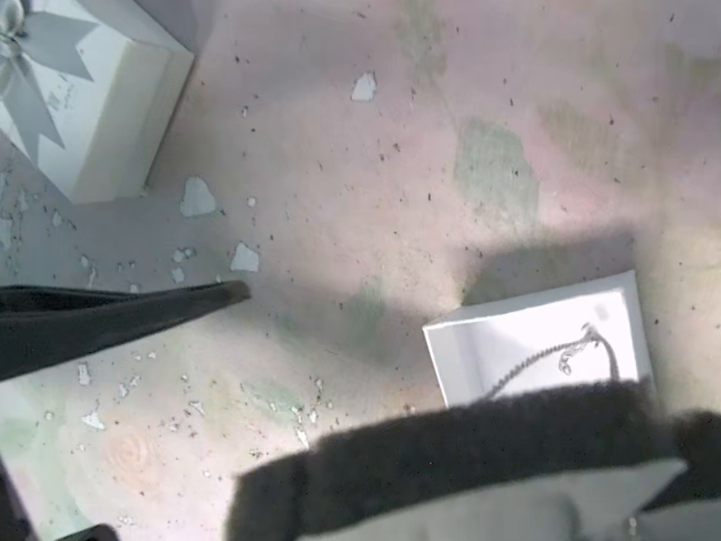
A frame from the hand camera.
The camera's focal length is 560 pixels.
Seen from the camera, pixel x=315, y=139 lies further off than pixel x=527, y=166 by about 4.9 centimeters.
Seen from the camera, pixel x=165, y=420 lies further off than pixel x=248, y=37 by about 6.4 centimeters.
Seen from the camera, pixel x=68, y=130 lies further off than pixel x=449, y=182 by about 5.3 centimeters.
The depth at pixel x=661, y=66 is 17.1 centimeters.
Measured point to point, pixel x=165, y=420 and pixel x=248, y=37 are 18.5 centimeters apart.
